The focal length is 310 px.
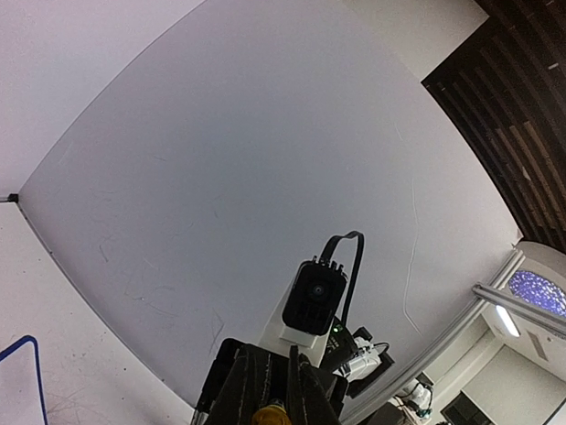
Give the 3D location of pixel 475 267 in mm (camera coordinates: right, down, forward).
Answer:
(512, 148, 711)

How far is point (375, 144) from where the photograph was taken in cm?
67.8

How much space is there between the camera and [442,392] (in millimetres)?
4529

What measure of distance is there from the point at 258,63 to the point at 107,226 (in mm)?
520

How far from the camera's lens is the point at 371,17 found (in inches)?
49.62

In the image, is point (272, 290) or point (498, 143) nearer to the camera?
point (272, 290)

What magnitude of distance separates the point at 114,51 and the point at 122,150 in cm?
23.3

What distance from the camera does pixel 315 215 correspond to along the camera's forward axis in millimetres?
683

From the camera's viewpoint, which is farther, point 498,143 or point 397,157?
point 498,143

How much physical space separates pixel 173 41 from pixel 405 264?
777 mm

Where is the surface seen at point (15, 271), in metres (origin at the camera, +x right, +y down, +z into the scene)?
(-0.551, 0.125, 0.469)

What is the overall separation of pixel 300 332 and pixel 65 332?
0.56 m

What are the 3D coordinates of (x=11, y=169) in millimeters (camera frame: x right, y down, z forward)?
(-650, -100, 544)

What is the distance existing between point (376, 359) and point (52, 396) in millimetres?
551

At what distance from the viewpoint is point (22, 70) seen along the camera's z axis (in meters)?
0.38

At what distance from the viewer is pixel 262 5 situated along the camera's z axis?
2.137ft

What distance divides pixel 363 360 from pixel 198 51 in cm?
72.4

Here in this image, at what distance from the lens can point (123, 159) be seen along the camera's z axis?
65.5cm

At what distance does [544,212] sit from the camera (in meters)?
1.93

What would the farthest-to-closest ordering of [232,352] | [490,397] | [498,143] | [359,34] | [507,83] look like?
[490,397], [498,143], [507,83], [359,34], [232,352]

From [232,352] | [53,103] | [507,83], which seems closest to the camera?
[232,352]

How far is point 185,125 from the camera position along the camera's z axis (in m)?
0.66
